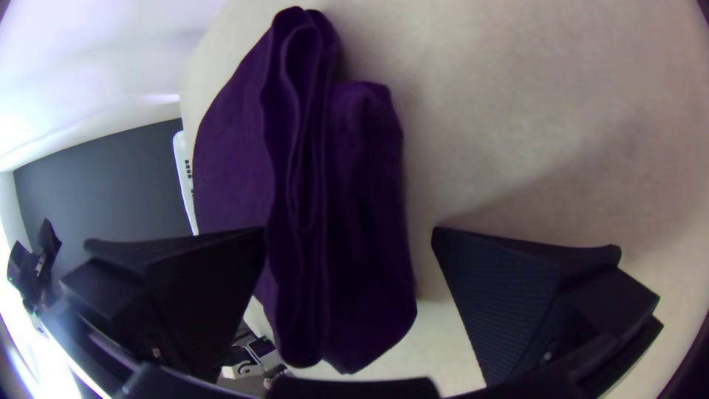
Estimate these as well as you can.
camera-nearest of the spot at pixel <312, 140> and the shirt seen at <365, 222> = the spot at pixel <312, 140>
the spot at pixel <264, 136> vs the spot at pixel <553, 256> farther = the spot at pixel <264, 136>
the spot at pixel <487, 96> z distance from camera = 8.3 cm
sensor-to-spot at pixel <218, 117> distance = 14.7 cm
